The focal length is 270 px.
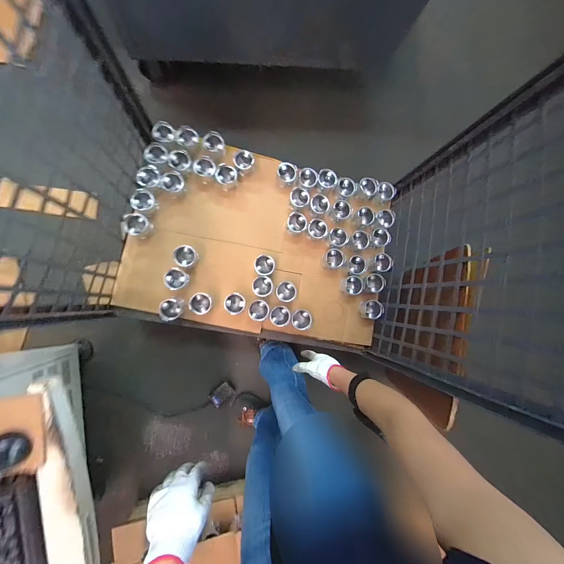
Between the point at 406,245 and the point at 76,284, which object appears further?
the point at 406,245

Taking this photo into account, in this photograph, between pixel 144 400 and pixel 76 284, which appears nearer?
pixel 76 284

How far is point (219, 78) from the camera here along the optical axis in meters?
1.197

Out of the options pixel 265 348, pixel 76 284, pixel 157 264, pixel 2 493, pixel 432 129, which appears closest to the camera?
pixel 2 493

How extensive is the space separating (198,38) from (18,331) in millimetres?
1391

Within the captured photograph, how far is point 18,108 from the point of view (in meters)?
0.483

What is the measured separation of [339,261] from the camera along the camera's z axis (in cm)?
106.2

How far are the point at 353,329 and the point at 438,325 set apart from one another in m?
0.367

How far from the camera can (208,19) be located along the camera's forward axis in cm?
101.8

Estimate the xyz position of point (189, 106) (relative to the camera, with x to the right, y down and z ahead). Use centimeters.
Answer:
(-42.8, -81.0, 123.6)

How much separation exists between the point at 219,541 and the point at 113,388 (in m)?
0.754

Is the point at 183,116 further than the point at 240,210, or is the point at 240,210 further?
the point at 183,116

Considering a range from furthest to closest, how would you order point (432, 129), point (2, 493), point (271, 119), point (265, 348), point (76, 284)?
point (432, 129) > point (271, 119) > point (265, 348) > point (76, 284) > point (2, 493)

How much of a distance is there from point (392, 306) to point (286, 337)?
0.453 metres

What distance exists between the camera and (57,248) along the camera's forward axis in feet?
2.144

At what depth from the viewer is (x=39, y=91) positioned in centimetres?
51.9

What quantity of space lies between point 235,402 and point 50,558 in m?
0.758

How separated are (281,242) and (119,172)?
0.599 m

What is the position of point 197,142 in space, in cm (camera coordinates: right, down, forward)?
(-32.2, -53.1, 102.0)

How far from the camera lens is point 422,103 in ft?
5.226

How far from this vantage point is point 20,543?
0.484 metres

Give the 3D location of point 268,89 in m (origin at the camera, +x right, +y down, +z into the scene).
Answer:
(-0.063, -0.903, 1.263)

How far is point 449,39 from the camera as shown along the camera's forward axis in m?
1.471
